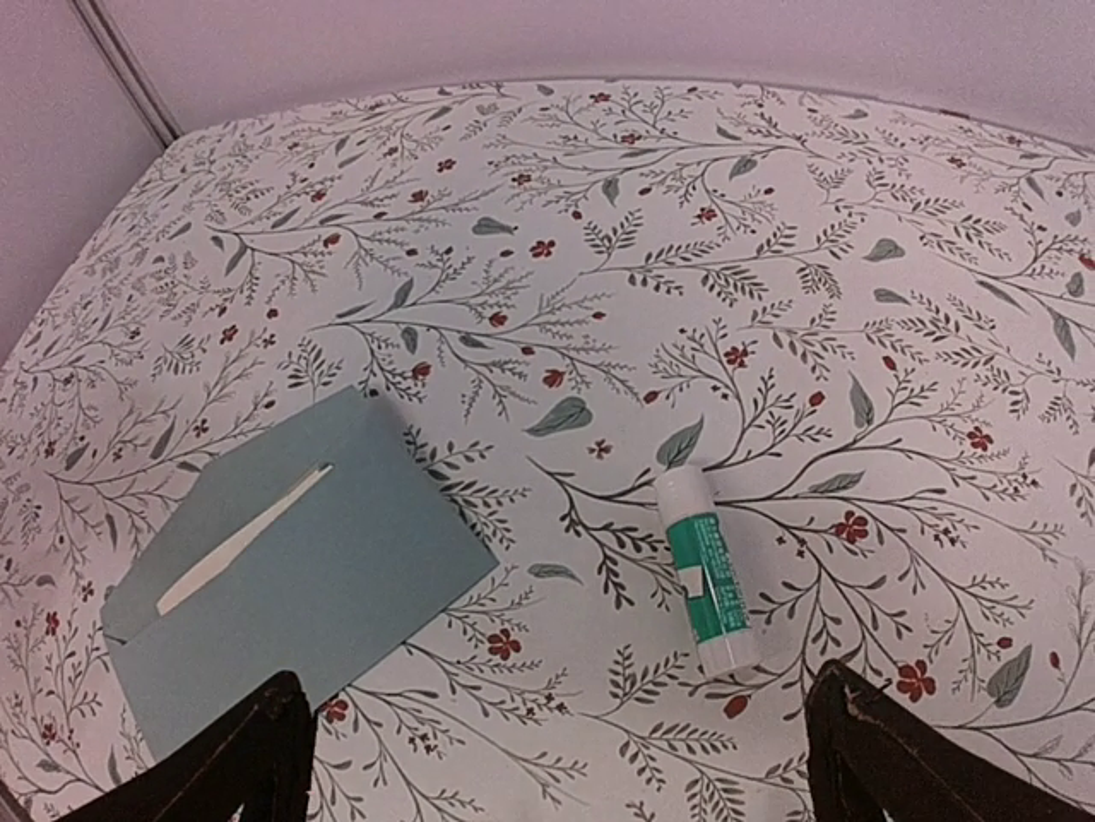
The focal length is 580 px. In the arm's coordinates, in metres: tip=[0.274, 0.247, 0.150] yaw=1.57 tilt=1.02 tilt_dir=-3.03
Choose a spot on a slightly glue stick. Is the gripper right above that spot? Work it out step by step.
Slightly glue stick: at (724, 634)
Spot straight below the gripper: (622, 722)
Offset right in the image ≈ 0.042 m
Offset up in the image ≈ 0.030 m
Image right, in the arm's axes = (cos(yaw), sin(yaw)) = (cos(1.57), sin(1.57)) = (0.001, 1.000)
Image up, in the arm's axes = (-sin(yaw), cos(yaw)) = (-1.000, 0.001)
Move = offset right × image right + offset up × image up = 0.042 × (0.001, 1.000) + 0.030 × (-1.000, 0.001) = (-0.030, 0.042) m
Goal = tip + move = (0.274, 0.247) + (-0.030, 0.042) = (0.244, 0.289) m
Length of the move = √((-0.030)² + 0.042²) = 0.052 m
Lined up (within 0.02 m)? 0.052 ≥ 0.02, so no
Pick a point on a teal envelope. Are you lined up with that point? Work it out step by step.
Teal envelope: at (363, 560)
Spot straight below the gripper: (622, 722)
Offset right in the image ≈ -0.122 m
Offset up in the image ≈ 0.078 m
Image right, in the arm's axes = (cos(yaw), sin(yaw)) = (cos(1.57), sin(1.57)) = (0.001, 1.000)
Image up, in the arm's axes = (-sin(yaw), cos(yaw)) = (-1.000, 0.001)
Move = offset right × image right + offset up × image up = -0.122 × (0.001, 1.000) + 0.078 × (-1.000, 0.001) = (-0.078, -0.122) m
Goal = tip + move = (0.274, 0.247) + (-0.078, -0.122) = (0.196, 0.125) m
Length of the move = √((-0.078)² + (-0.122)²) = 0.145 m
Lined up (within 0.02 m)? 0.145 ≥ 0.02, so no
